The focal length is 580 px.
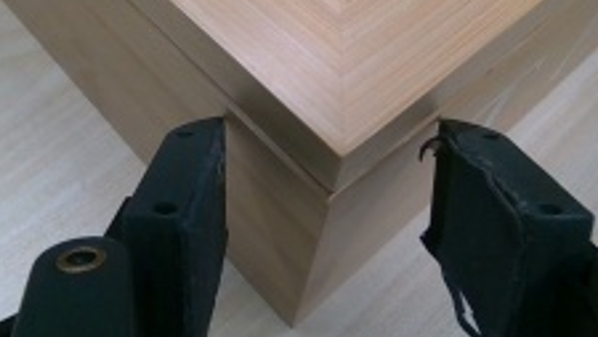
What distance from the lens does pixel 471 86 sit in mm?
98

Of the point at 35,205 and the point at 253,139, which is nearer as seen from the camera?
the point at 253,139

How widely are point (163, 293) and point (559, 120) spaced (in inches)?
6.52

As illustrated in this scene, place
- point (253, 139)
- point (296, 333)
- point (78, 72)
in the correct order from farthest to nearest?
point (78, 72) → point (296, 333) → point (253, 139)

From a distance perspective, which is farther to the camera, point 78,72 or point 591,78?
point 591,78

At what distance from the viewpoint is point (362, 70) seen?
82 mm

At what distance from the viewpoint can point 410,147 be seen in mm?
97

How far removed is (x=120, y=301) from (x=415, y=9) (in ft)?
0.20

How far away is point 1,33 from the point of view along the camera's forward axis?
0.20m

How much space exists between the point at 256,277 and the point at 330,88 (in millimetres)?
83

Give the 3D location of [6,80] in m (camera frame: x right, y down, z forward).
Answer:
(-0.096, -0.029, 0.186)

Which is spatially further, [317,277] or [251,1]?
[317,277]

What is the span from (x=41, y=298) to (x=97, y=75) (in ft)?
0.36

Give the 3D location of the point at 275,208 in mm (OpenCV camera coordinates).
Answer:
(-4, 7, 100)

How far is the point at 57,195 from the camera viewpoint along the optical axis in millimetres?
167

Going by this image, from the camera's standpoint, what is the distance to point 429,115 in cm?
9.1

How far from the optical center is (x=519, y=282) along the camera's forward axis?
0.07 metres

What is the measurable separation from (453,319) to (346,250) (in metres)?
0.06

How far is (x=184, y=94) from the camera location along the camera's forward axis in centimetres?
10.1

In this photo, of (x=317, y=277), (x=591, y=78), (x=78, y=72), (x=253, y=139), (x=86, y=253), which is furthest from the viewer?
(x=591, y=78)

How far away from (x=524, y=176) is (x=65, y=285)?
0.06 meters

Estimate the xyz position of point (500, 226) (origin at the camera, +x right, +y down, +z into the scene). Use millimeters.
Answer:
(27, 8, 77)

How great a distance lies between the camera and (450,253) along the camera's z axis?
9.4cm
